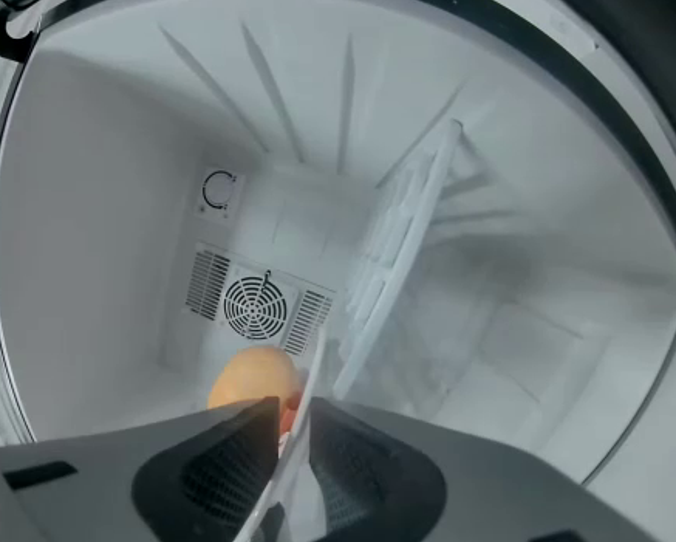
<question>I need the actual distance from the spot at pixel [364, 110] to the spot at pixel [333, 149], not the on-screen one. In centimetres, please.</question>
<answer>6.7 cm</answer>
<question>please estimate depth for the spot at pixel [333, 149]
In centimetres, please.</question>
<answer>16.7 cm</answer>
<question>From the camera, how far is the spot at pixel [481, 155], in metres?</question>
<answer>0.101 m</answer>
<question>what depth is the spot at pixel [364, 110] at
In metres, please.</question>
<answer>0.104 m</answer>
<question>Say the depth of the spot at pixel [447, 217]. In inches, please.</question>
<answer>8.7 in</answer>
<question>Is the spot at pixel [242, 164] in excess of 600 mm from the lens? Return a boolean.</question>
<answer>false</answer>
